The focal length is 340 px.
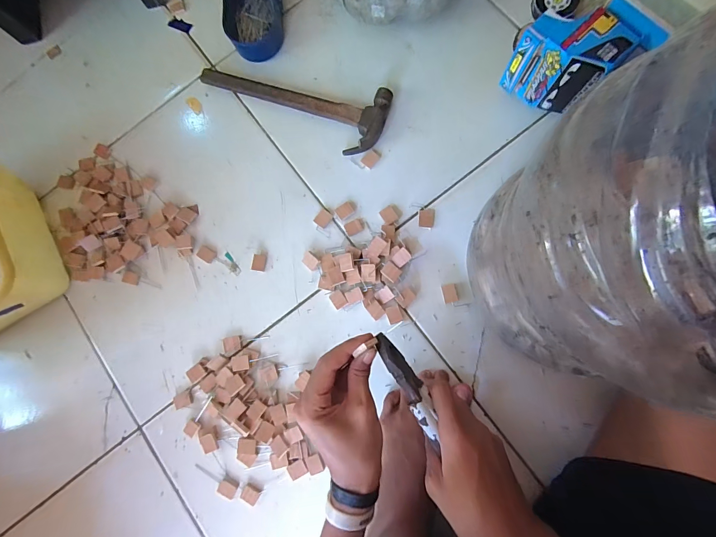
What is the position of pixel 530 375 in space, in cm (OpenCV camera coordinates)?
(23.1, 14.2, 46.0)

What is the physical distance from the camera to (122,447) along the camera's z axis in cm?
48.3

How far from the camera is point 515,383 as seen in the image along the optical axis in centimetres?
46.4

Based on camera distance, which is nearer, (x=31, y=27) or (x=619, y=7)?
(x=619, y=7)

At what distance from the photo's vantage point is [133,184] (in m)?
0.54

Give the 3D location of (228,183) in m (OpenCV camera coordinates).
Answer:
(-0.199, -0.131, 0.532)

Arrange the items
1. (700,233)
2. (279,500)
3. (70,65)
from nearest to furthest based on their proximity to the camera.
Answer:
1. (700,233)
2. (279,500)
3. (70,65)

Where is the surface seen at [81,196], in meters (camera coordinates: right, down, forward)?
(-0.432, -0.113, 0.537)

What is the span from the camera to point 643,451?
1.119ft

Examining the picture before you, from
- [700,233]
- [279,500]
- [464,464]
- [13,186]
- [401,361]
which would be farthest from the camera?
[13,186]

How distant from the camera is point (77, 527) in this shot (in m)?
0.47

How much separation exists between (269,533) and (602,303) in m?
0.49

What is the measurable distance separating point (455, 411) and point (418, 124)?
39.6 centimetres

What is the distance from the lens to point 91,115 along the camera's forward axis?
1.869 ft

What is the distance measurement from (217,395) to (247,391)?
0.135 feet

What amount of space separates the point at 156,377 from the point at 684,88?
59.8cm

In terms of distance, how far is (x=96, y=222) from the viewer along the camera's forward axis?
0.52 metres

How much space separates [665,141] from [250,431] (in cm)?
49.9

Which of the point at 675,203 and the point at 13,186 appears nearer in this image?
the point at 675,203

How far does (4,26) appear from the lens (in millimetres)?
566

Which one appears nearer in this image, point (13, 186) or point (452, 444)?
point (452, 444)

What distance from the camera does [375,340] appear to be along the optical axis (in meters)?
0.35

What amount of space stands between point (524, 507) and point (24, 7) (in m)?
0.99
